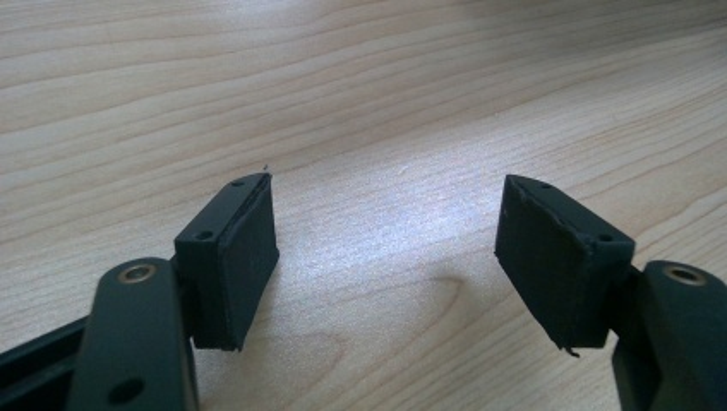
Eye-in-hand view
Which of the spot at pixel (616, 65) and the spot at pixel (335, 298) is at the greater distance from the camera? Answer in a sentence.
Between the spot at pixel (335, 298) and the spot at pixel (616, 65), the one that lies farther from the camera is the spot at pixel (616, 65).

The spot at pixel (479, 55): less than 0.2 metres from camera?
Yes.

Find the distance between the spot at pixel (124, 283) and the camera. No need to be exact. Answer in a sentence.
In this image, the depth of the spot at pixel (124, 283) is roughly 0.06 metres.

